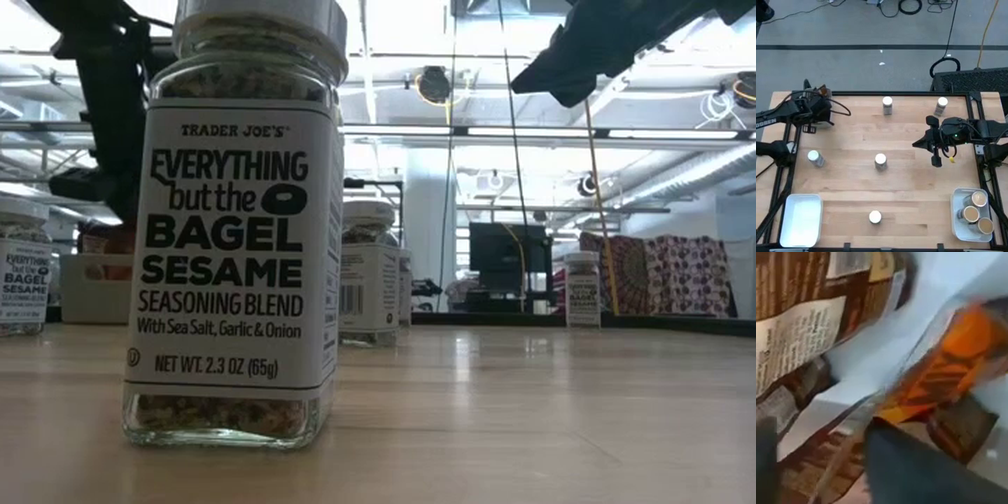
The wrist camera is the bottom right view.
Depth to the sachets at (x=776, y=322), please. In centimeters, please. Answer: About 15.1 cm.
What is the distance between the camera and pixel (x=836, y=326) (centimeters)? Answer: About 18.4 cm.
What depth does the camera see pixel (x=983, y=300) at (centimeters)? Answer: About 19.8 cm.
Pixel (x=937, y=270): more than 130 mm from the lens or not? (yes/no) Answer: Yes.
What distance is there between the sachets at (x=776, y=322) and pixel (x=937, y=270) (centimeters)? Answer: About 8.8 cm.
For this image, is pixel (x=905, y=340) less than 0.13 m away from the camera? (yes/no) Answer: No.
